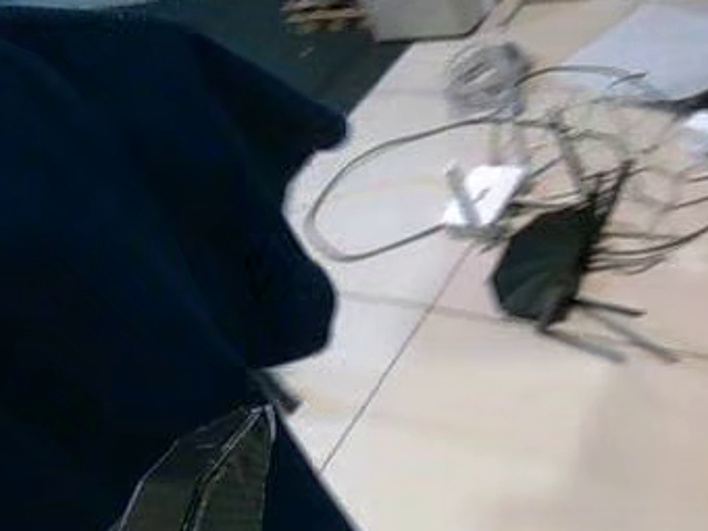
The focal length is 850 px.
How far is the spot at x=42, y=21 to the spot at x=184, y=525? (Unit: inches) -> Somewhere around 8.3 in.
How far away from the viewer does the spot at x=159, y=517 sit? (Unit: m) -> Roughly 0.084 m from the viewpoint.
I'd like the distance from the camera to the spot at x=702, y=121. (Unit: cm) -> The spot at x=702, y=121 sits about 130.7 cm away.
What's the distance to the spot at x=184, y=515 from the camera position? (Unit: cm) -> Somewhere near 8.3 cm.
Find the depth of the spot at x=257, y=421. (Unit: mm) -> 106 mm, roughly.
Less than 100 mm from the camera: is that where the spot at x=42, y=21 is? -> no
